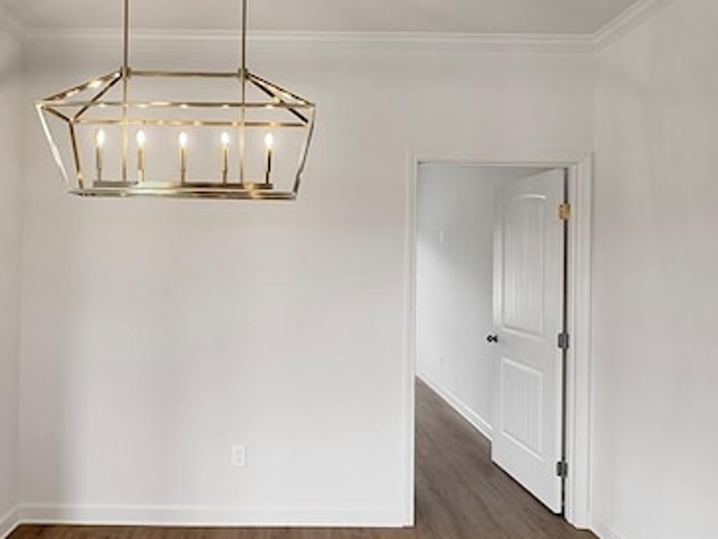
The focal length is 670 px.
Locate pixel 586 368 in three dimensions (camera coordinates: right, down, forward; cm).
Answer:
(125, 56, 384)

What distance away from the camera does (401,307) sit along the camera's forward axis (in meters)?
3.76

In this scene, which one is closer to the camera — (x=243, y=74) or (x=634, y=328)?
(x=243, y=74)

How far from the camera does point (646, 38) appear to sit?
135 inches

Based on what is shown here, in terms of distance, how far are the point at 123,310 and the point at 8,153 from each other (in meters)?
1.02

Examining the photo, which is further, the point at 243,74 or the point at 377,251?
the point at 377,251

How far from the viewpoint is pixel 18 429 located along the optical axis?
3.53 m

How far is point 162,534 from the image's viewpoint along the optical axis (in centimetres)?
348

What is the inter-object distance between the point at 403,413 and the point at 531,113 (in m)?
1.81

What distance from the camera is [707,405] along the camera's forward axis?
2860 millimetres

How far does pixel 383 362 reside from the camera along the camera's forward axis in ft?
12.3

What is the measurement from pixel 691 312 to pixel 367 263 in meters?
1.57

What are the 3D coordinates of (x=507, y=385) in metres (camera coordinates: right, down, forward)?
(1.01, 0.81, 4.68)

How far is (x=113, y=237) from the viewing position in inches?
143

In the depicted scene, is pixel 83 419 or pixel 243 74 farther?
pixel 83 419

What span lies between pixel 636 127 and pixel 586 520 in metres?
2.12

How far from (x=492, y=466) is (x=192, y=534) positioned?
93.3 inches

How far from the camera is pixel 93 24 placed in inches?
139

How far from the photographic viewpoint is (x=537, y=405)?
4.21 metres

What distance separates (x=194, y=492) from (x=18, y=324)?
4.45 ft

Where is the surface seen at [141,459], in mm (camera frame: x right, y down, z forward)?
(-1224, 1064, 3595)
